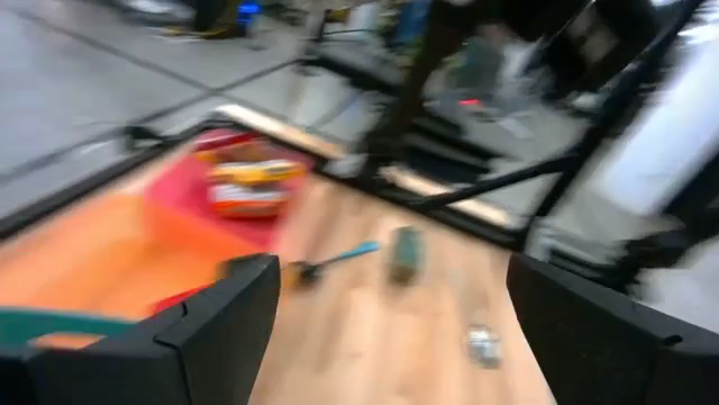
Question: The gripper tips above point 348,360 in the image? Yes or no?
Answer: Yes.

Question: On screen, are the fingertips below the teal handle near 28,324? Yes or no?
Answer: No.

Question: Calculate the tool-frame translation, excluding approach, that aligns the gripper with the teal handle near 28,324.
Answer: 247 mm left and 111 mm down.

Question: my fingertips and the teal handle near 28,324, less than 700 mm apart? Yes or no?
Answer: Yes.

